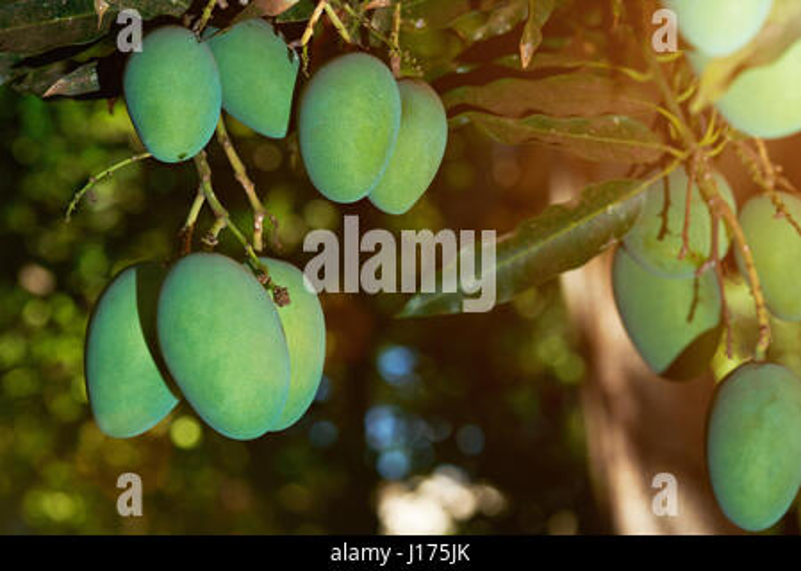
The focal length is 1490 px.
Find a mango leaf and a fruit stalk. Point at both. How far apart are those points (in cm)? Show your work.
Mango leaf: at (548, 245), depth: about 94.2 cm
Fruit stalk: at (716, 202), depth: about 91.7 cm
Difference across the image: about 10.4 cm
Depth difference = 94.2 - 91.7 = 2.5 cm
Straight-line distance = sqrt(difference across the image^2 + depth difference^2) = sqrt(10.4^2 + 2.5^2) = 10.7 cm
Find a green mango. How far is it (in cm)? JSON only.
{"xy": [223, 345], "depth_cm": 81.2}
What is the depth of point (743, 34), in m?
0.749
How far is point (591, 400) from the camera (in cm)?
132.0
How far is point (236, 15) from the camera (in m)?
0.882
